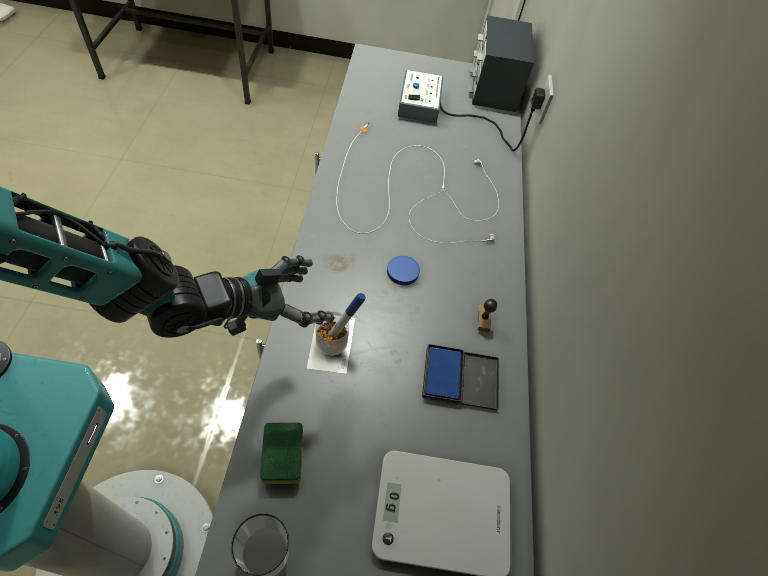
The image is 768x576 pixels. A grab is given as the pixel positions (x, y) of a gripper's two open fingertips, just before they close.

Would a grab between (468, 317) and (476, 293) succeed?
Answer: No

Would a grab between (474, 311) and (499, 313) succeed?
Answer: Yes

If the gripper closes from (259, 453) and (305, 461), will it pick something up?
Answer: Yes

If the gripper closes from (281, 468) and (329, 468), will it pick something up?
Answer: No

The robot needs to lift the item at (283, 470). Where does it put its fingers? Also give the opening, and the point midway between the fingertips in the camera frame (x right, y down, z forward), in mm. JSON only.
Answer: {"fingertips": [[257, 455], [308, 454]], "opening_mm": 85, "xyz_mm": [-172, 283, 884]}

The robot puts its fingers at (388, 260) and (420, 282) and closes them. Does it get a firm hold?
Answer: Yes

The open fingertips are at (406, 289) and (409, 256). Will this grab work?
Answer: Yes

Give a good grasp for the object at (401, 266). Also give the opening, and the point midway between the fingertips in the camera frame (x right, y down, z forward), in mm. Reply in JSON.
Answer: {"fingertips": [[383, 267], [423, 276]], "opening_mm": 90, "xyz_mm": [42, -34, 1134]}

